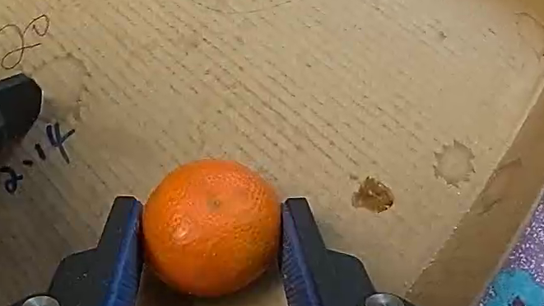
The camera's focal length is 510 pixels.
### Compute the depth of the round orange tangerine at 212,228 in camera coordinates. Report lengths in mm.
It's roughly 103 millimetres from the lens.

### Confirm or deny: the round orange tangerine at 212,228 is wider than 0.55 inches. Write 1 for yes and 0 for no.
1

